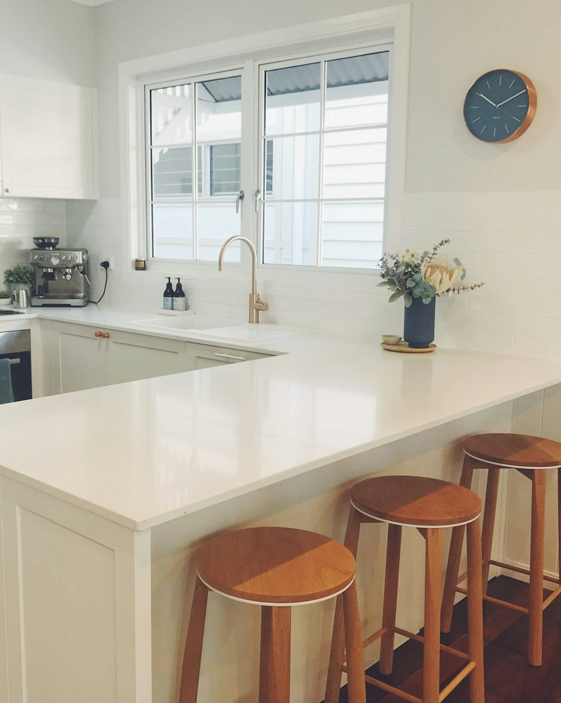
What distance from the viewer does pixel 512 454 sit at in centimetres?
254

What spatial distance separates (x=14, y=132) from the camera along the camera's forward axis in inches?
161

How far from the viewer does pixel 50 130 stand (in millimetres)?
4293

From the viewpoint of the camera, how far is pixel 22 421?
171 cm

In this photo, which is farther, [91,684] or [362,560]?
[362,560]

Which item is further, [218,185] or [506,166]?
[218,185]

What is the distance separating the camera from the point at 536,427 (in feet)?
9.86

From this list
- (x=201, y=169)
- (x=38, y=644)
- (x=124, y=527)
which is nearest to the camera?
(x=124, y=527)

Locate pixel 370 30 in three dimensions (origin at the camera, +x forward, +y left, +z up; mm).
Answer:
(3289, -414, 1477)

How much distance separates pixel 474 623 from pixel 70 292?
129 inches

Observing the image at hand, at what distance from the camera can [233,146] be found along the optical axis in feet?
13.2

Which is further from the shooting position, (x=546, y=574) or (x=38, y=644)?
(x=546, y=574)

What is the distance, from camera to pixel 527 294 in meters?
2.92

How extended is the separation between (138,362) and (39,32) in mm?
2196

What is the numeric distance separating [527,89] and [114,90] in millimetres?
2659

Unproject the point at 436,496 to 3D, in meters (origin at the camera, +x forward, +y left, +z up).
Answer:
(2.08, -0.45, -0.42)

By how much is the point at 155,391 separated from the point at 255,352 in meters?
1.08

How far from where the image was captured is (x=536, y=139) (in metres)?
2.82

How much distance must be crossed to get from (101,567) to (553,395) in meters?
2.22

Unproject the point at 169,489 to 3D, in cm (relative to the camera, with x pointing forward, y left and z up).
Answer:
(128, 20, -25)

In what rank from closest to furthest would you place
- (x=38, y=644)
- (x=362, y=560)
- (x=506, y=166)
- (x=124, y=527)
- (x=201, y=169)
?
(x=124, y=527) < (x=38, y=644) < (x=362, y=560) < (x=506, y=166) < (x=201, y=169)

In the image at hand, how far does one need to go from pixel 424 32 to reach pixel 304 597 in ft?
8.35

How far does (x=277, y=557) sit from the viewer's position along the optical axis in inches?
64.2
